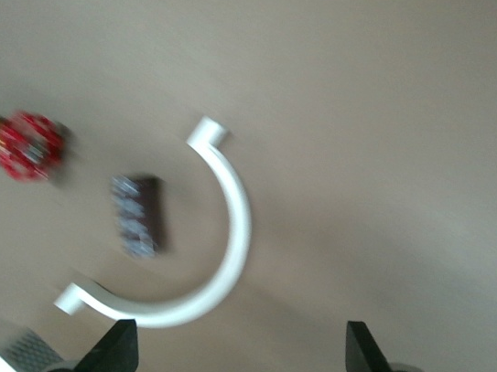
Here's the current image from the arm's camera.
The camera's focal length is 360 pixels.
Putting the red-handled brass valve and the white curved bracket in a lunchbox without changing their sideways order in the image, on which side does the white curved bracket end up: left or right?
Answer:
right
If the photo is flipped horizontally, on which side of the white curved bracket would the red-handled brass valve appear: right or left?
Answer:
right
